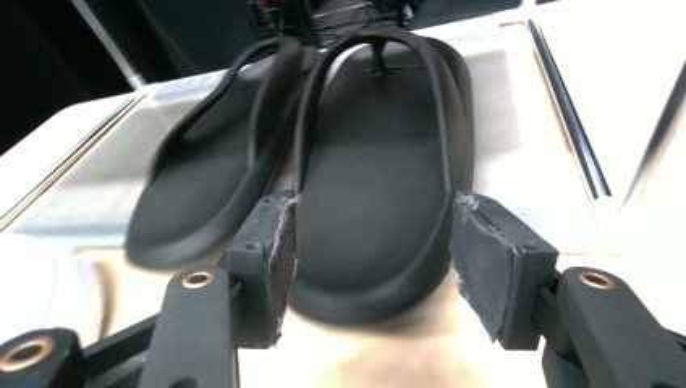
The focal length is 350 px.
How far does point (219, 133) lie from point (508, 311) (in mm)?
246

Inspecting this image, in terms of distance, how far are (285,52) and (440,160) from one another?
0.17 meters

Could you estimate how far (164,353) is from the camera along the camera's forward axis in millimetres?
50

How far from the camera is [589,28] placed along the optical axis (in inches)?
11.44

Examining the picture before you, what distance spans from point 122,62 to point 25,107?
1.15 meters

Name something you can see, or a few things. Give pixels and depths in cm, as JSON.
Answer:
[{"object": "black rubber flip-flops", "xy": [372, 170], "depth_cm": 18.8}]

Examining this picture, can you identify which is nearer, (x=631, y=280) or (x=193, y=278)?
(x=193, y=278)

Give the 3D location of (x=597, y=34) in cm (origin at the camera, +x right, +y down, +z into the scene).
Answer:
(20.6, -12.8, 28.1)

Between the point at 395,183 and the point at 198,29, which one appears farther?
the point at 198,29

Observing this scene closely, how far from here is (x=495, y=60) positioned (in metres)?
0.29

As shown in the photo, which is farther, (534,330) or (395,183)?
(395,183)

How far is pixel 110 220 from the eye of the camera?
0.904 feet

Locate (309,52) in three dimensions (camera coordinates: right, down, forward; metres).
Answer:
(-0.029, -0.125, 0.310)

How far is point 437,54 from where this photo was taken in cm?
20.4

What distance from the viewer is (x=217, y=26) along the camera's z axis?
60.17 inches

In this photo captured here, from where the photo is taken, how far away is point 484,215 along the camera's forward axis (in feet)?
0.28

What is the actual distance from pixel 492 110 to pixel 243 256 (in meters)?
0.23

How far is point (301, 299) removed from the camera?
145mm
